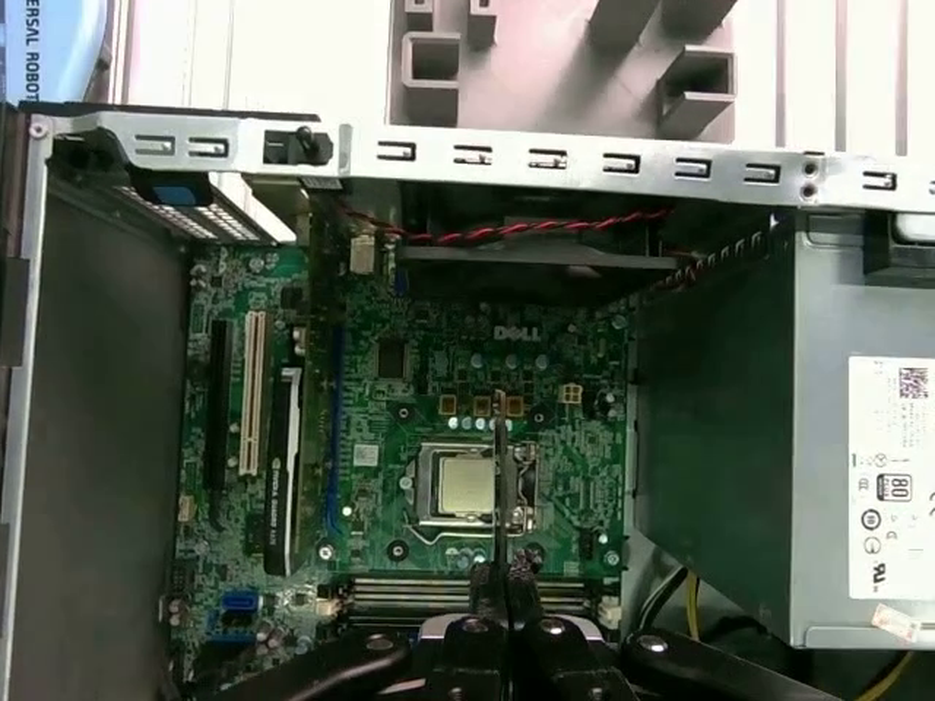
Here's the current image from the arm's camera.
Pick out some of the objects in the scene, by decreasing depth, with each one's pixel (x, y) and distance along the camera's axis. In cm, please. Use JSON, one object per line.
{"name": "green motherboard", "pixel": [342, 431], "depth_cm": 31.8}
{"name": "gray power supply", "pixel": [786, 424], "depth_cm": 19.0}

